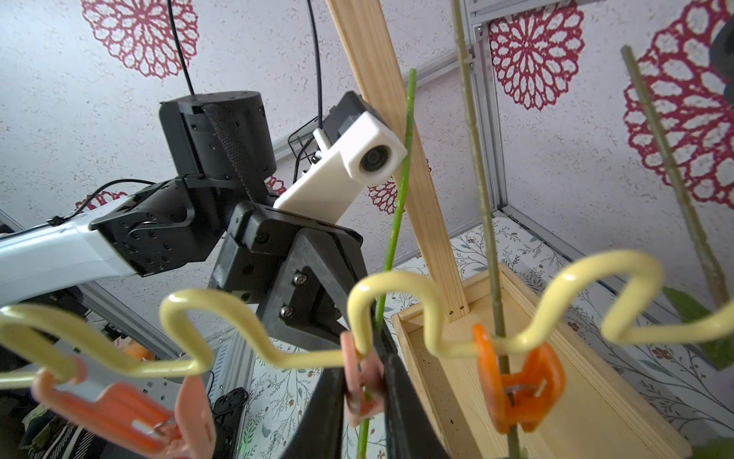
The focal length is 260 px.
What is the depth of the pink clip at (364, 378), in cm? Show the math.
True span ≈ 1.2 cm
Opposite edges: (346, 379), (383, 377)
Span in pixels = √((383 - 346)² + (379 - 377)²) = 37 px
Distance = focal length · true span / span in pixels = 260 · 1.2 / 37 = 8.4 cm
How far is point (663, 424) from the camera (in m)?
0.267
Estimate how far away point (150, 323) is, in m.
0.716
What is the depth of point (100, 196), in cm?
54.5
